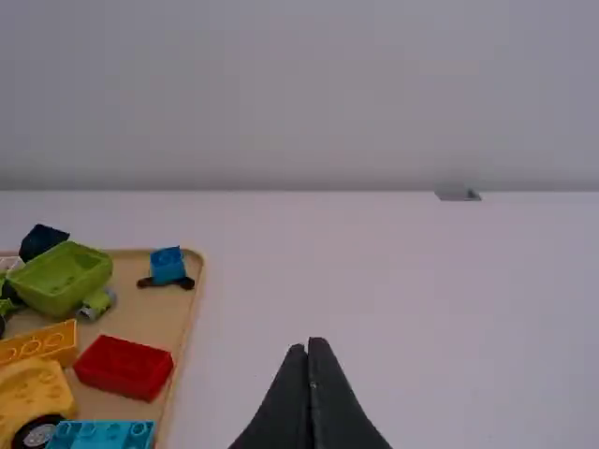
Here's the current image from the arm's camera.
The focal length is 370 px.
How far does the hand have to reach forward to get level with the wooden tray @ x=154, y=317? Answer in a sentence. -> Only counting the approach direction, the wooden tray @ x=154, y=317 is forward of the fingertip plane by 20 cm.
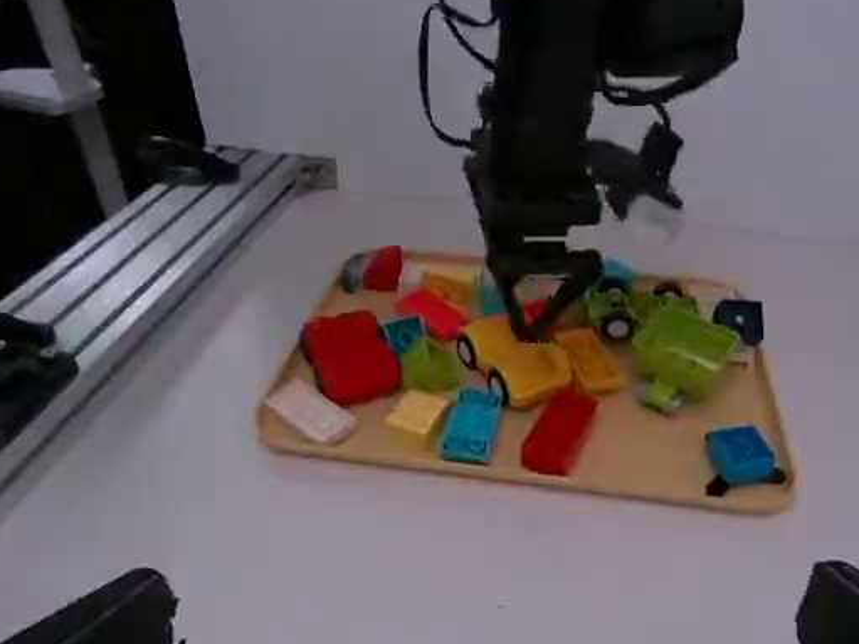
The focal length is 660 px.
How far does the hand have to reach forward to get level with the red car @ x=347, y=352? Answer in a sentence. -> Only counting the approach direction, the red car @ x=347, y=352 is forward of the fingertip plane by 38 cm.
